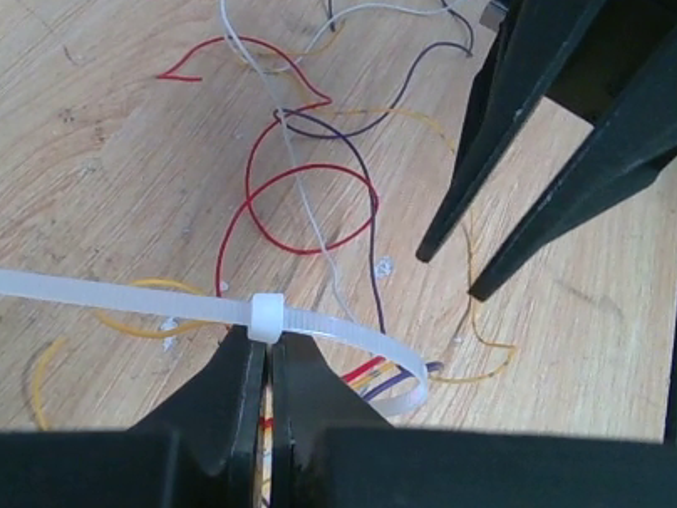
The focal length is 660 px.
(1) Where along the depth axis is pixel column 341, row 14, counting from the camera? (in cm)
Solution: That's 43.5 cm.
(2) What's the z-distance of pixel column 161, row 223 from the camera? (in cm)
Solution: Looks like 32.0 cm.
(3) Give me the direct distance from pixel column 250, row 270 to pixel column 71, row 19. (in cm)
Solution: approx 18.6 cm
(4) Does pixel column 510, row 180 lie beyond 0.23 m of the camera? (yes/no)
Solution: Yes.
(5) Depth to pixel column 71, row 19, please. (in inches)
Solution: Roughly 14.3 in from the viewpoint.
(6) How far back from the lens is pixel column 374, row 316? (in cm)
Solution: Around 33.4 cm.
